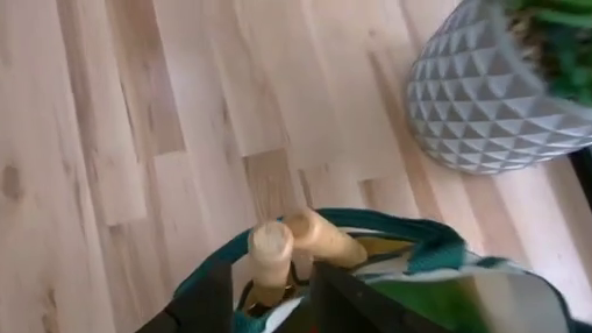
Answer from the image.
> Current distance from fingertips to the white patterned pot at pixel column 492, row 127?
202 mm
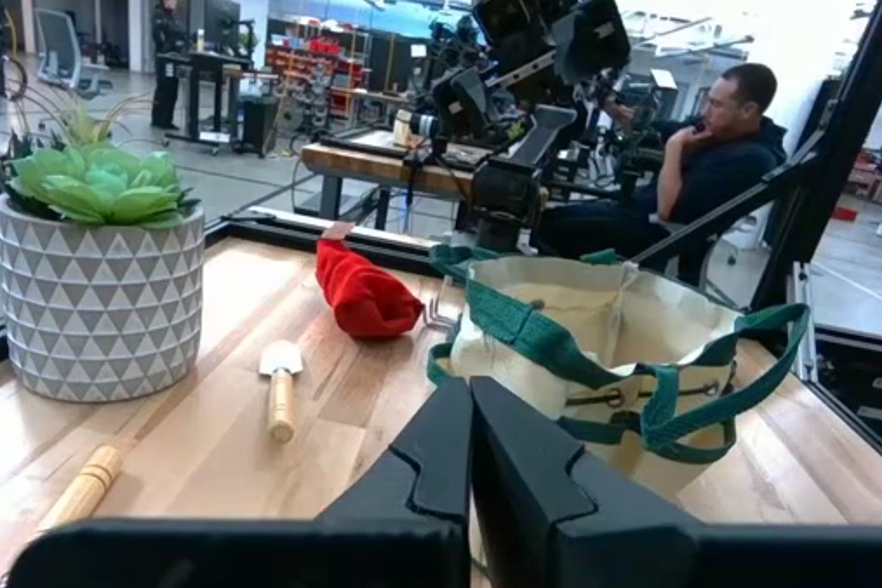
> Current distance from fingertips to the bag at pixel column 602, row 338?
237 mm
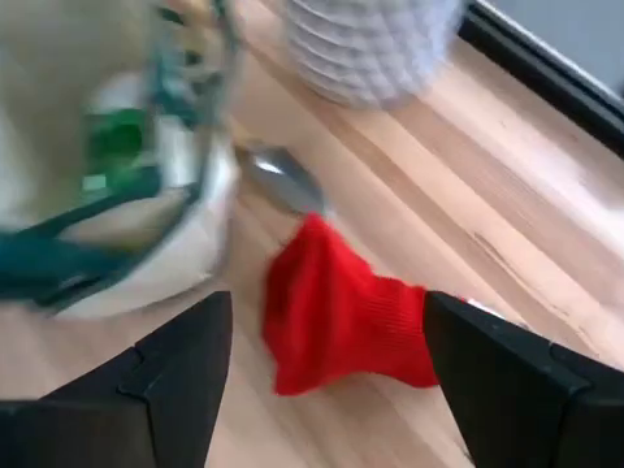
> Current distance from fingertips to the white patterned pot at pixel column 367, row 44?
213 mm
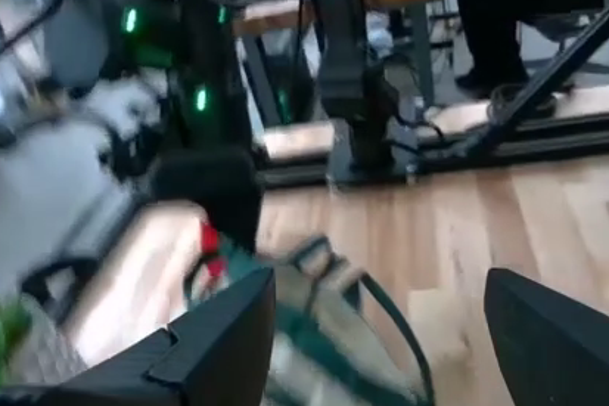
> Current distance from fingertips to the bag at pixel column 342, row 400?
211 mm
